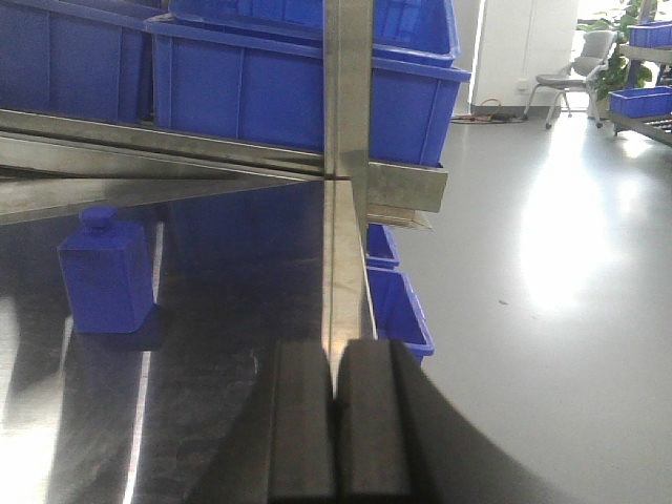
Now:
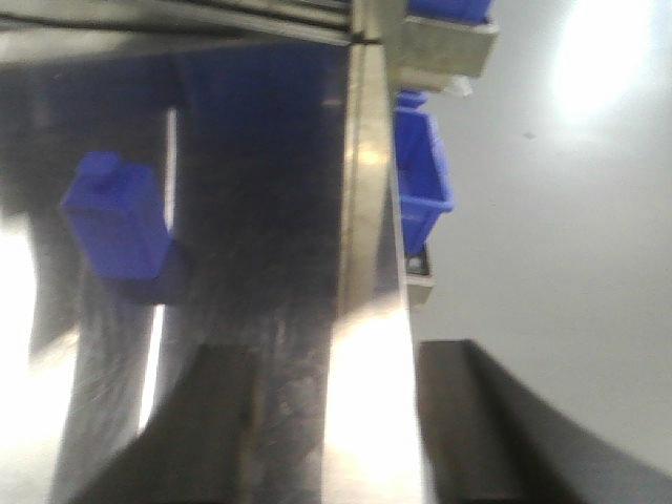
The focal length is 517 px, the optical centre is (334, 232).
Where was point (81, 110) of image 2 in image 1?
hidden
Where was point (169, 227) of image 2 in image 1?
[154, 297]
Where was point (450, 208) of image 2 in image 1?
[431, 351]
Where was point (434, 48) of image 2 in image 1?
[397, 187]
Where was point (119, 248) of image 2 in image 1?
[104, 296]
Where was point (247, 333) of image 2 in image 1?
[223, 368]
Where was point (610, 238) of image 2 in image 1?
[603, 394]
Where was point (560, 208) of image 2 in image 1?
[546, 366]
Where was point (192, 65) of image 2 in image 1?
[184, 195]
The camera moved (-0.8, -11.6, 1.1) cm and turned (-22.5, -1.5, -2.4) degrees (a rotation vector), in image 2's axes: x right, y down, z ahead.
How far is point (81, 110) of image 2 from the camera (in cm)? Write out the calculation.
In image 1: hidden, so can't triangulate
Depth: about 50.5 cm
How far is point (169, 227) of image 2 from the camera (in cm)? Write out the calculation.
In image 1: (154, 297)
Lens distortion: small
Without the rotation = (154, 297) rotated by (22.5, 1.5, 2.4) degrees = (166, 83)
Disparity in y = 83 - 227 = -144 px
Pixels from centre = 83 - 232 = -149 px
Depth = (focal length * move down - pixels from centre * move ahead) / disparity = (517 * (-11.6) - (-149) * 1.1) / (-144) = (-5997.2 - (-163.9)) / (-144) = -5833.3 / (-144) = 40.5 cm
